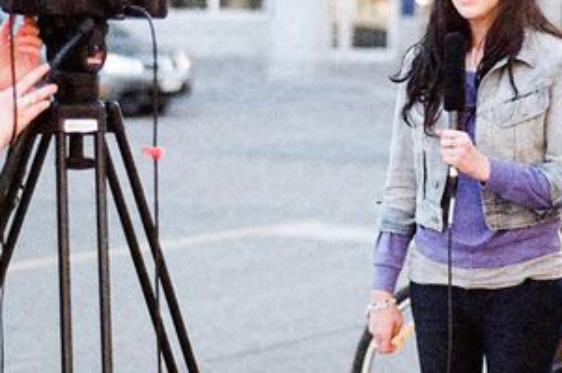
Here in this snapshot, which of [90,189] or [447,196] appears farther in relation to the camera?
[90,189]

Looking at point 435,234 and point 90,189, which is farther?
point 90,189

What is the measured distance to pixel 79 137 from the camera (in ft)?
12.8

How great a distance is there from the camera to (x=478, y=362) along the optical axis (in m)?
4.44

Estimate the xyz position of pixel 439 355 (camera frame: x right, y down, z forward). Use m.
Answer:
(0.40, 0.42, 4.39)

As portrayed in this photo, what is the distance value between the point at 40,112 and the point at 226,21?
31107 mm

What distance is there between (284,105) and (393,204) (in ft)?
63.6

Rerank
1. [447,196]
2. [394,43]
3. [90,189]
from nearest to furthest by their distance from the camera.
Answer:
[447,196] < [90,189] < [394,43]

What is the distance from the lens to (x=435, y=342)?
4.38 meters

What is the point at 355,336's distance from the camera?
28.7 feet

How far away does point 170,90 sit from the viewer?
23.0 metres

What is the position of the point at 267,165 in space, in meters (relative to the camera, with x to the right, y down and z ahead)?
(-0.12, -0.20, 16.31)

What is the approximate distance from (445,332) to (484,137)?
499 millimetres

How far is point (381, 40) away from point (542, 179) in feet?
100

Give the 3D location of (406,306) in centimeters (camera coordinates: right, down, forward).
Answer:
(41, 40, 582)

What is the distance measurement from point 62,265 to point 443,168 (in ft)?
3.50

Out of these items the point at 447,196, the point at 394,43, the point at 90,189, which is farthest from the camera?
the point at 394,43

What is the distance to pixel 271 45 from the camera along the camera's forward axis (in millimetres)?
29843

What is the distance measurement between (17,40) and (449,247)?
4.25 feet

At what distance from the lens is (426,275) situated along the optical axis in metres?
4.38

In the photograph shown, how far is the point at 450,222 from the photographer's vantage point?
4.31m

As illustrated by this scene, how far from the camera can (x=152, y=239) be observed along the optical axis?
401cm
